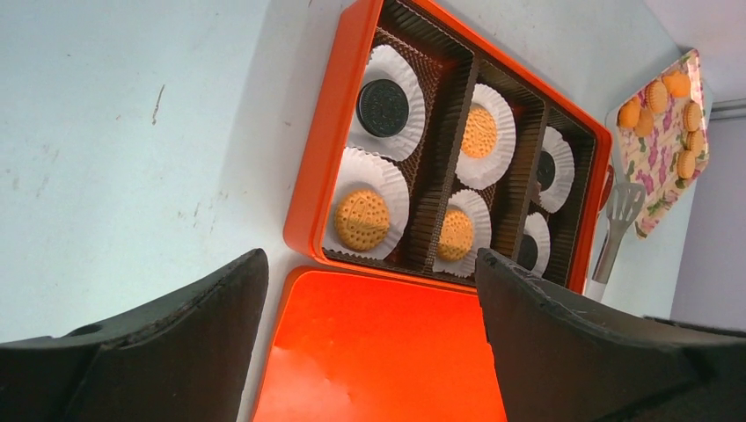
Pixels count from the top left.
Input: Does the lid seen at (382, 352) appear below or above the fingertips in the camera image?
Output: In the camera image, the lid seen at (382, 352) is below the fingertips.
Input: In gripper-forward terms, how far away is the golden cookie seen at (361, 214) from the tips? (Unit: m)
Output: Estimated 0.107 m.
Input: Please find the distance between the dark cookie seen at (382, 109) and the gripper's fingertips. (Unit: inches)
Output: roughly 7.2 in
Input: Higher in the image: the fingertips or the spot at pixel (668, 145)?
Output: The spot at pixel (668, 145) is higher in the image.
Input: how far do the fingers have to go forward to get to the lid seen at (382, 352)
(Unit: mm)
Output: The lid seen at (382, 352) is 37 mm ahead.
